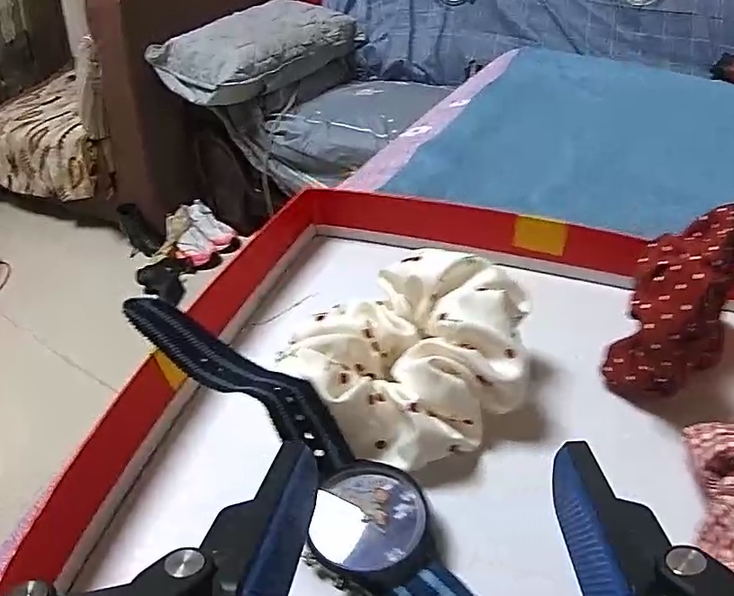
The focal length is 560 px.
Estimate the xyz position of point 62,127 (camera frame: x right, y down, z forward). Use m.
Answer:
(-1.178, -0.645, 1.816)

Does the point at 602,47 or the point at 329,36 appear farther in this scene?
the point at 329,36

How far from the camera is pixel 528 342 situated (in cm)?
22.8

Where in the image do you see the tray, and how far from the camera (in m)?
(99,456), 0.169 m

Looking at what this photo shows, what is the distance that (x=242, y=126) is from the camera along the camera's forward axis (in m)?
1.50

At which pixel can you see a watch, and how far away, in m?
(370, 524), 0.154 m

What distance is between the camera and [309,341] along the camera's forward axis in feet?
0.62

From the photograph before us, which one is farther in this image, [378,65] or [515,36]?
[378,65]

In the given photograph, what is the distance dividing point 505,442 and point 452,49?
63.98 inches

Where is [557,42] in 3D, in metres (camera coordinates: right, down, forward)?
(0.535, -0.751, 1.423)

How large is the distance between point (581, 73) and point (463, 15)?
116.9 cm

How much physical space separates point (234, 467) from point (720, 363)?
20.7 centimetres

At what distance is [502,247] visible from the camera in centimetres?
26.7

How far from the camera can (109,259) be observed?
5.915ft

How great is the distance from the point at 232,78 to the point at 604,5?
3.473 ft

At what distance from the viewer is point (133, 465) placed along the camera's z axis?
18.2 centimetres

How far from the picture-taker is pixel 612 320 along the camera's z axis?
9.26 inches

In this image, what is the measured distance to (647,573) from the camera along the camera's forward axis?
0.07 meters

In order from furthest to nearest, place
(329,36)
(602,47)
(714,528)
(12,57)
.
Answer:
1. (12,57)
2. (329,36)
3. (602,47)
4. (714,528)
